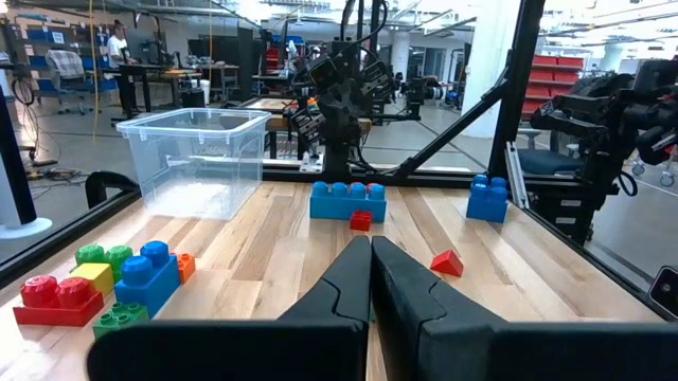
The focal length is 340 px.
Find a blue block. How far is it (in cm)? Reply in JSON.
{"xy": [337, 201], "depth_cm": 57.3}
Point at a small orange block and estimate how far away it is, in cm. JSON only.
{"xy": [184, 258], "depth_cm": 40.3}
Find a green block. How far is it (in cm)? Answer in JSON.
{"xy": [123, 315], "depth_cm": 31.0}
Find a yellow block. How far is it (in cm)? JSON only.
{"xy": [95, 271], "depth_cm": 34.9}
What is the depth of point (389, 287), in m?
0.081
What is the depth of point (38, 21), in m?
4.543
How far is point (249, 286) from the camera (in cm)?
39.8
